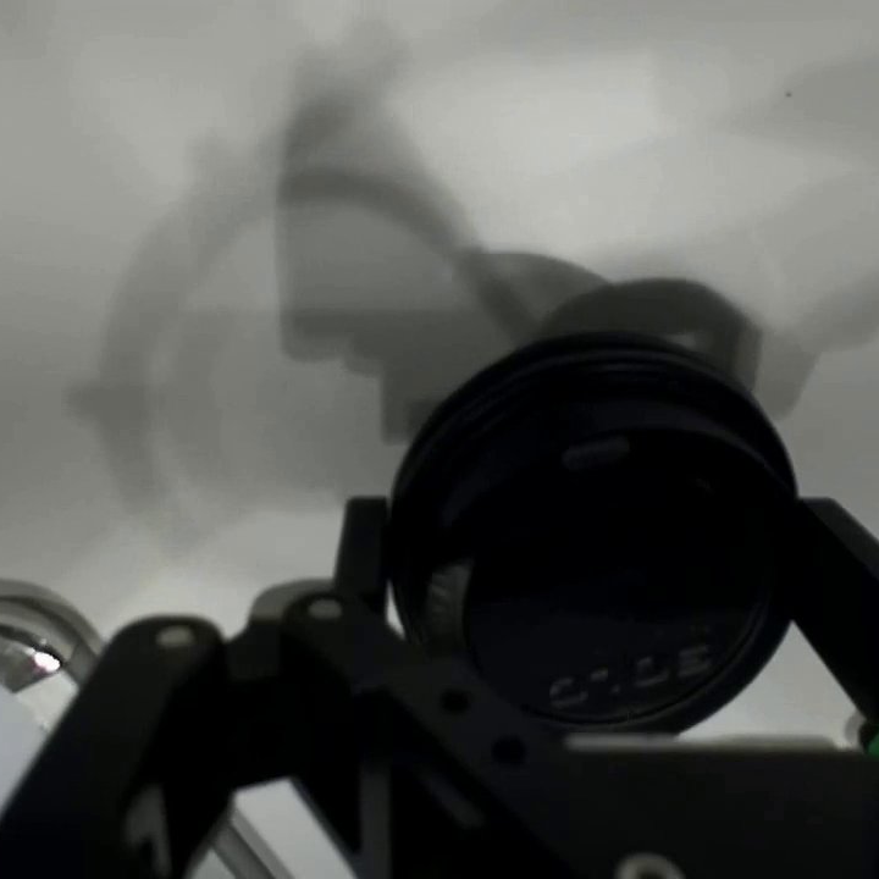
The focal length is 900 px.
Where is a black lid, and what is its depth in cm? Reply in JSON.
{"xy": [596, 586], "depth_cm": 15.2}
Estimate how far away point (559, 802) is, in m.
0.077
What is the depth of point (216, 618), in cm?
20.7
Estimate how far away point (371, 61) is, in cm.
16.7
